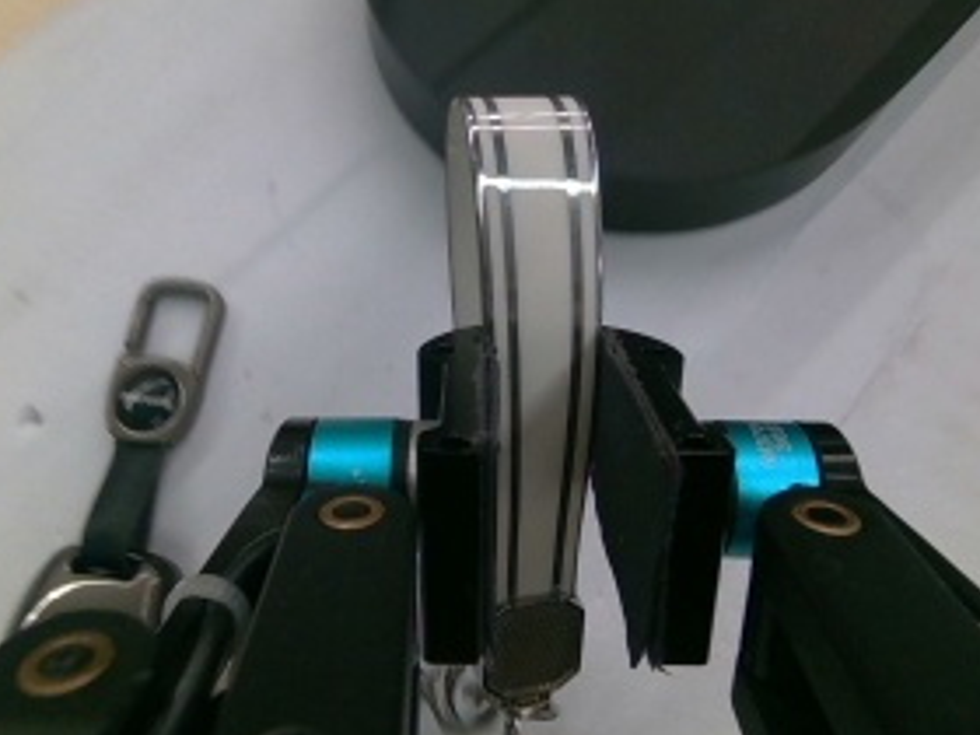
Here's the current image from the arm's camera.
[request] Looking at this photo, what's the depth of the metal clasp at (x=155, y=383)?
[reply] About 182 mm.
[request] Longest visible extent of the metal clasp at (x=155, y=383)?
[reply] About 42 mm.
